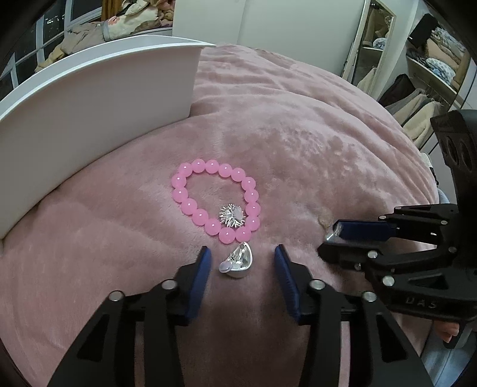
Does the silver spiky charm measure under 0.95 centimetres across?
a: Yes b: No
b

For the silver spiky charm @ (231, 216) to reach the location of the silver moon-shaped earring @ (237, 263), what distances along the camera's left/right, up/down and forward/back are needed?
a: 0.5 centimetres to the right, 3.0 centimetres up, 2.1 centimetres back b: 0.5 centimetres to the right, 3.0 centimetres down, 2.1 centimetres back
b

